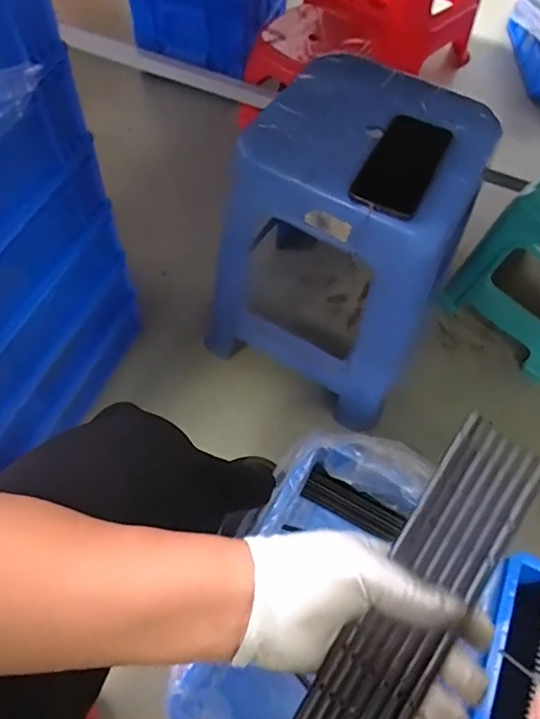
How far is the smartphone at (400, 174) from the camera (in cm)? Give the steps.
Edges: (422, 120), (377, 211)
Real size across the line of sight ≈ 11.3 cm
Apparent size = √((422 - 377)² + (211 - 120)²) = 102 px
Focal length ≈ 480 px
Depth = focal length × real size / apparent size = 480 × 11.3 / 102 = 53.2 cm
